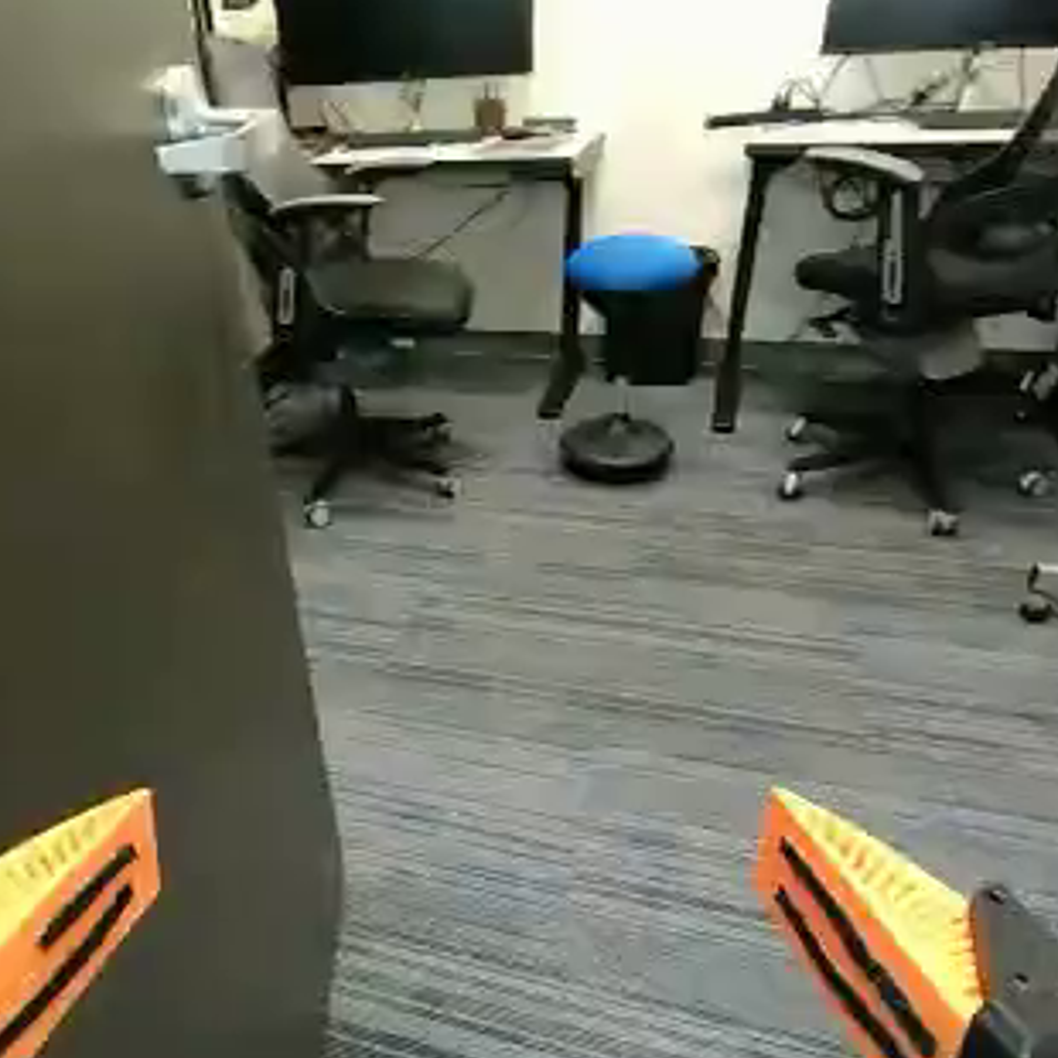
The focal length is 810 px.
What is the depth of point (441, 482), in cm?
221.5
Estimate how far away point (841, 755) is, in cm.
139.6
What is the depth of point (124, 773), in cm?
48.7
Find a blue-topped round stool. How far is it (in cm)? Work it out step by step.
Pixel: (643, 281)
Edges: (598, 478), (649, 234)
Apparent span = √((649 - 598)² + (478 - 234)²) = 249 px
Actual span ≈ 60.1 cm
Depth = focal length × actual span / apparent span = 810 × 60.1 / 249 = 195.5 cm
